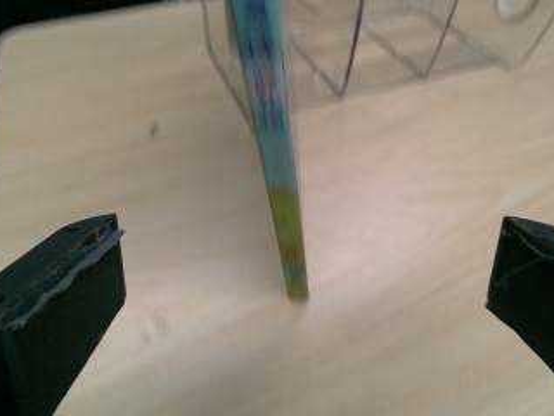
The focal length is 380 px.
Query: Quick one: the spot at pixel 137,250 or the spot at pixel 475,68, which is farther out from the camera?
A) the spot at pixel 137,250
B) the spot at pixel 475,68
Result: B
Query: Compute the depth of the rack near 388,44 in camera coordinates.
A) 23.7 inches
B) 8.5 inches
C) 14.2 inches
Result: C
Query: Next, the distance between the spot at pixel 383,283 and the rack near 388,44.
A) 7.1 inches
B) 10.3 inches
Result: B
